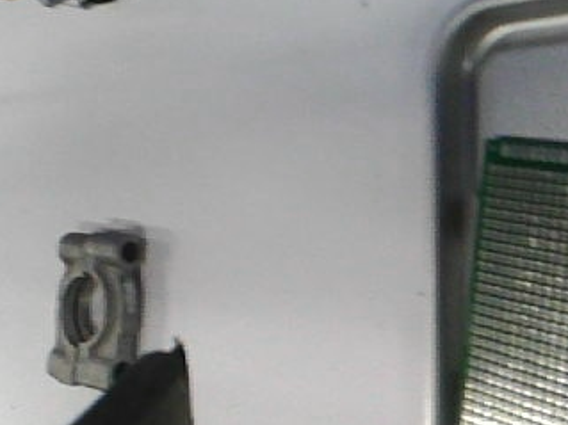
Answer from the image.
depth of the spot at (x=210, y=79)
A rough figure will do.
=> It's roughly 0.29 m from the lens.
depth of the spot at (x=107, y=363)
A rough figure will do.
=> It's roughly 0.30 m from the lens.
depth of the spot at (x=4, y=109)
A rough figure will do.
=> It's roughly 0.38 m from the lens.
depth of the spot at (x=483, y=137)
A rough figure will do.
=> It's roughly 0.21 m from the lens.
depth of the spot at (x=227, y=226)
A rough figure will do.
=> It's roughly 0.28 m from the lens.
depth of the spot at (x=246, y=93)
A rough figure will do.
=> It's roughly 0.27 m from the lens.
